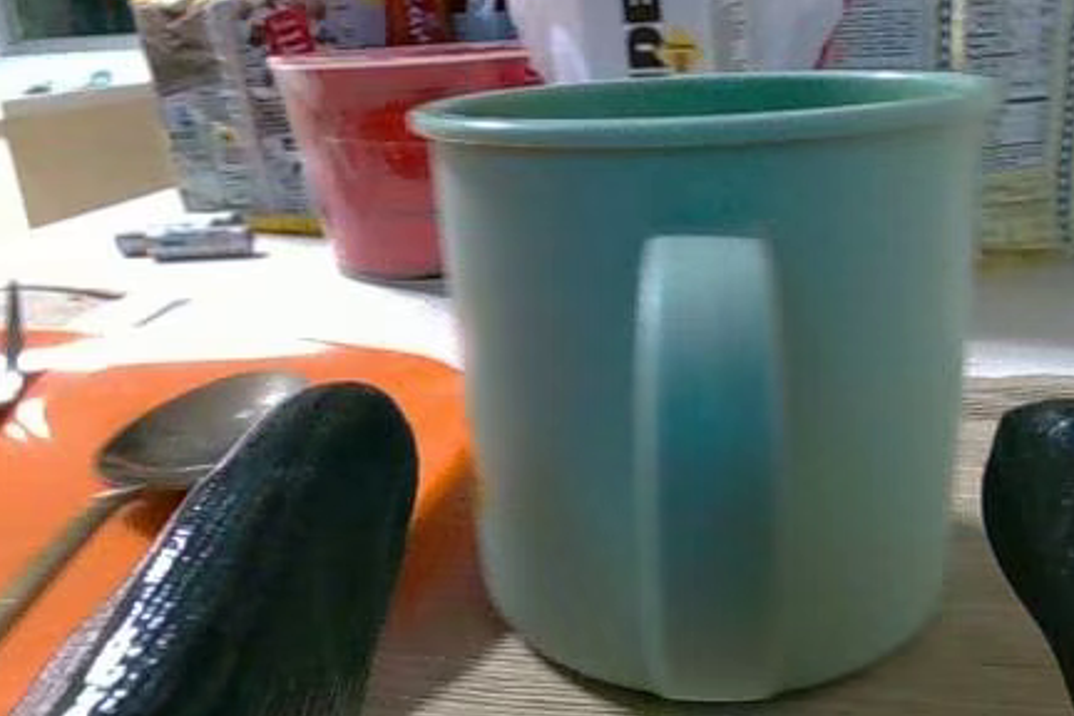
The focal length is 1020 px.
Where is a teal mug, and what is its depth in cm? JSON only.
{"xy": [709, 272], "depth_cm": 10.6}
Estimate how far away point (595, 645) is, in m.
0.14
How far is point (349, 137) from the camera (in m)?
0.36
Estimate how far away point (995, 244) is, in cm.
34.3
